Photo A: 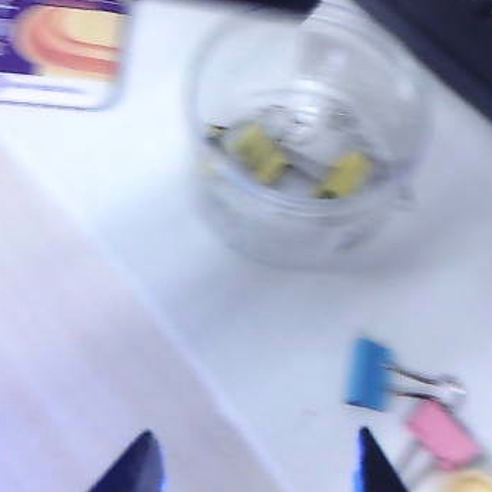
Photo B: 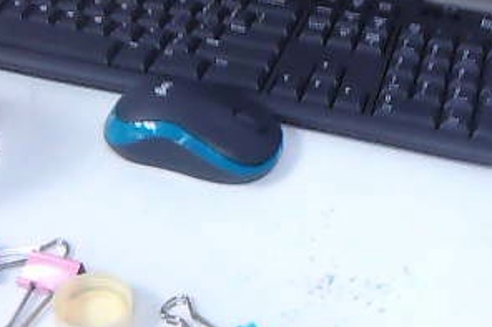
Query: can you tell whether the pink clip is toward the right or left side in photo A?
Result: right
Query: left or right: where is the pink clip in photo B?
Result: left
